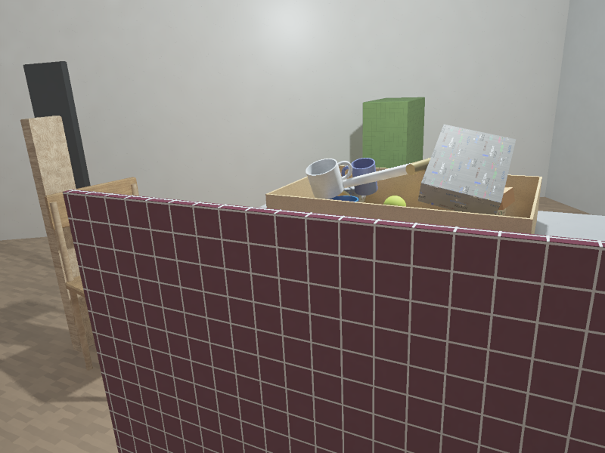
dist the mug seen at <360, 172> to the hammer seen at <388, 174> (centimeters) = 13
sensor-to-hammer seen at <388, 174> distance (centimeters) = 116
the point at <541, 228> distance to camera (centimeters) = 116
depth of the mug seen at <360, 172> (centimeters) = 127
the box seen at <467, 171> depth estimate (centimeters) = 99
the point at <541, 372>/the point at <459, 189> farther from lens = point at <459, 189>
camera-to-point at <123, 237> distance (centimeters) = 82
